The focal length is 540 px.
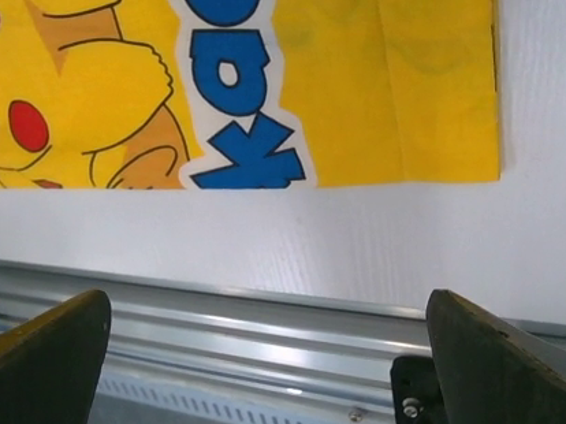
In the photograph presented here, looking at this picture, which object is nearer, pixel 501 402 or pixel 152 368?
pixel 501 402

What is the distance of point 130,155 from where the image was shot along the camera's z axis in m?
0.33

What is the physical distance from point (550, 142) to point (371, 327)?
0.16 metres

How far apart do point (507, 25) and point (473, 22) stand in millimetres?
13

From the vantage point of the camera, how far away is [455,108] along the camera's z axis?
23.8cm

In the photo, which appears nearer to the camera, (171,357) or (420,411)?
(420,411)

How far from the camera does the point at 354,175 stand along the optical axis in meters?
0.28

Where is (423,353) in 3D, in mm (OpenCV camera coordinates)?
(87, 88, 332)

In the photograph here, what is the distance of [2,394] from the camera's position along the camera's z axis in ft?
0.29

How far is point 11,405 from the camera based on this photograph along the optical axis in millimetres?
93

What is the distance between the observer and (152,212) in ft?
1.16

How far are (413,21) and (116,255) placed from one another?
27.0 centimetres

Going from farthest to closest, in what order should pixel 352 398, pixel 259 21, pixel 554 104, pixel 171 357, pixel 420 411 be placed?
1. pixel 171 357
2. pixel 352 398
3. pixel 420 411
4. pixel 259 21
5. pixel 554 104

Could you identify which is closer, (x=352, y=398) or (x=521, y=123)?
(x=521, y=123)

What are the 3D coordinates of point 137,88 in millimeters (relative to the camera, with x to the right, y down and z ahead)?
(-81, -69, 297)

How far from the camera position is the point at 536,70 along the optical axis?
0.22 m

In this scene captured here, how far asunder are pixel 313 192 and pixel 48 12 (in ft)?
0.57

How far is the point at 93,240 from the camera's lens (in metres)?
0.40

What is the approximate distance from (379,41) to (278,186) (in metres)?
0.10

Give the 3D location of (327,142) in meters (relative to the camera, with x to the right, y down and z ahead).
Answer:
(0.022, -0.035, 0.273)

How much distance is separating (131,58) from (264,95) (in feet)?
0.26

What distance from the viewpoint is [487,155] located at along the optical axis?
244mm

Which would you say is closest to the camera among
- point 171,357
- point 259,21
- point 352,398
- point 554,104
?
point 554,104
